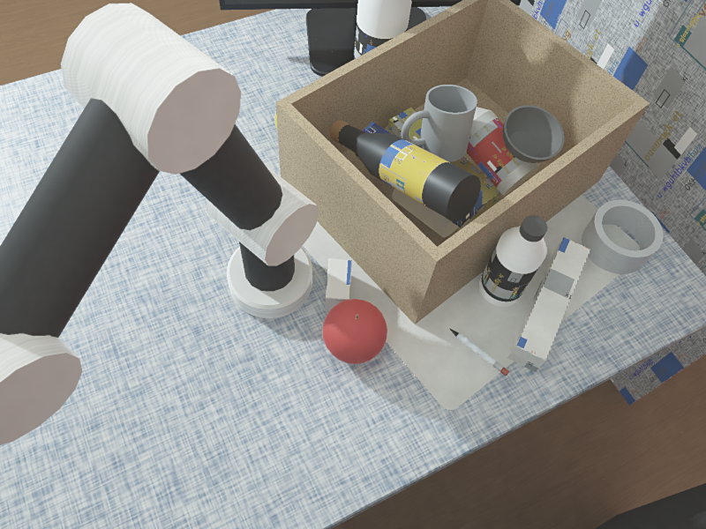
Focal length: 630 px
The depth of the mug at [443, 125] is 0.818 m.
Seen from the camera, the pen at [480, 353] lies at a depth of 0.822 m.
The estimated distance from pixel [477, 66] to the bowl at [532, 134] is 0.224 m.
